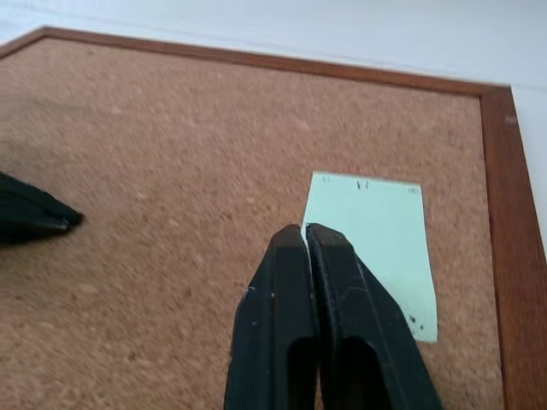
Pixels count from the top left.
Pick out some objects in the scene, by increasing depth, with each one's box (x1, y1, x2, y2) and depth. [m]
1. light green paper: [303, 173, 438, 342], 0.143 m
2. cork board: [0, 39, 503, 409], 0.169 m

